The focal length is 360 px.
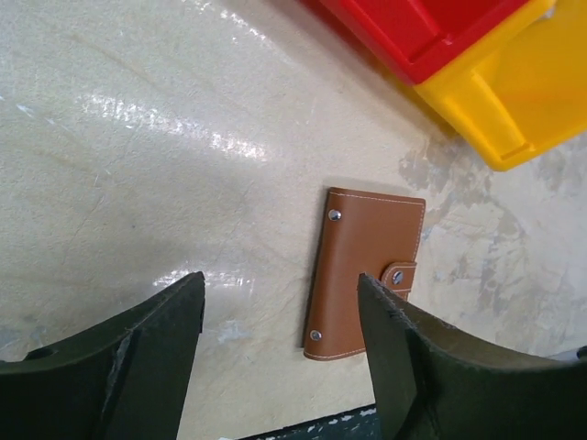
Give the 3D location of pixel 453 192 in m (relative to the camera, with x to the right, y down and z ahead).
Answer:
(0.124, -0.024, 0.286)

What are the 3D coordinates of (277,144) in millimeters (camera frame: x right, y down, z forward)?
(-11, -41, 186)

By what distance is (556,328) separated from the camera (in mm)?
497

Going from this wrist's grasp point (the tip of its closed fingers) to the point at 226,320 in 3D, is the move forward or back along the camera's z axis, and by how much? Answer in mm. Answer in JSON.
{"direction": "forward", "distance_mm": 41}

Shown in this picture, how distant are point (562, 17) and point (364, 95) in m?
0.172

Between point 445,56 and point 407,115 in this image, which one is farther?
point 407,115

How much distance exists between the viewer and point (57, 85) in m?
0.129

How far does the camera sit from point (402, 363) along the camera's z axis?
3.42 inches

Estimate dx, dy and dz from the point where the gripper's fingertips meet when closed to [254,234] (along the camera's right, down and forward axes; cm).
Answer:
(-1.5, -1.9, 4.0)

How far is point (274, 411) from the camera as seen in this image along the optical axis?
0.729 ft

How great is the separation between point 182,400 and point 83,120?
0.358 ft

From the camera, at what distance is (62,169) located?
0.135 meters

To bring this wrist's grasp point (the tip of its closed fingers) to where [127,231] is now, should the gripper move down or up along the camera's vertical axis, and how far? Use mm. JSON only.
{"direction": "up", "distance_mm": 21}

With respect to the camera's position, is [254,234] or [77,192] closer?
[77,192]

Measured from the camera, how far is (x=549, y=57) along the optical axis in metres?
0.253

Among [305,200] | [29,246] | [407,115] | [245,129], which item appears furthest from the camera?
[407,115]

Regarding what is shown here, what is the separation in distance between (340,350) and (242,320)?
6.7cm

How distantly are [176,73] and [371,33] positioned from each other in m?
0.090

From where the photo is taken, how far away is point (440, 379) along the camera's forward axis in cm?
6.5

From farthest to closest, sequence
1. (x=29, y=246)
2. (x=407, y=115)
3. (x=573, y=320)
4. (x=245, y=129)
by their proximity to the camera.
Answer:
(x=573, y=320) > (x=407, y=115) > (x=245, y=129) > (x=29, y=246)

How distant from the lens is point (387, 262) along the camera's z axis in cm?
23.0

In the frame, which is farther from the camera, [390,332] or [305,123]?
[305,123]

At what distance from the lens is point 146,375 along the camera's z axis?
0.090m

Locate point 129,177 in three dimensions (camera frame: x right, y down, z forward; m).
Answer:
(-0.071, -0.019, 0.149)

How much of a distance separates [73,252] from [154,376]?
3.01 inches

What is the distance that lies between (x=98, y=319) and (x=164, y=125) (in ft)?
0.290

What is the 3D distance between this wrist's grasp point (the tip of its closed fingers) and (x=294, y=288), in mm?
65
